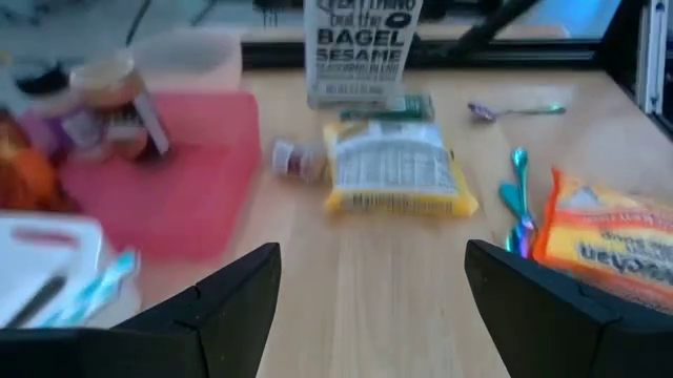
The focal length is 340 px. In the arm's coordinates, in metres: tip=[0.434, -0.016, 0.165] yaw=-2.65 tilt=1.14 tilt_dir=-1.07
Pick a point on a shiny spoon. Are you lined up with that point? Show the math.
Shiny spoon: at (485, 114)
Where the gripper would land if lowered vertically: below the picture
Offset right in the picture ≈ 0.169 m
Offset up in the picture ≈ 0.308 m
Picture right, in the arm's axes = (cos(yaw), sin(yaw)) = (cos(-2.65), sin(-2.65)) = (-0.882, -0.472)
Picture up, in the arm's axes = (-sin(yaw), cos(yaw)) = (0.472, -0.882)
Move = offset right × picture right + offset up × picture up = 0.169 × (-0.882, -0.472) + 0.308 × (0.472, -0.882) = (-0.004, -0.351) m
Target = tip + move = (0.434, -0.016) + (-0.004, -0.351) = (0.430, -0.367) m
Distance to move = √((-0.004)² + (-0.351)²) = 0.351 m
Lined up (within 0.02 m)? 0.351 ≥ 0.02, so no
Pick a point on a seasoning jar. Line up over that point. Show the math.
Seasoning jar: at (106, 80)
Where the gripper would land if lowered vertically: below the picture
Offset right in the picture ≈ -0.230 m
Offset up in the picture ≈ 0.235 m
Picture right, in the arm's axes = (cos(yaw), sin(yaw)) = (cos(-2.65), sin(-2.65)) = (-0.882, -0.472)
Picture up, in the arm's axes = (-sin(yaw), cos(yaw)) = (0.472, -0.882)
Move = offset right × picture right + offset up × picture up = -0.230 × (-0.882, -0.472) + 0.235 × (0.472, -0.882) = (0.314, -0.099) m
Target = tip + move = (0.434, -0.016) + (0.314, -0.099) = (0.748, -0.115) m
Distance to move = √(0.314² + (-0.099)²) = 0.329 m
Lined up already (within 0.02 m)? 0.329 ≥ 0.02, so no
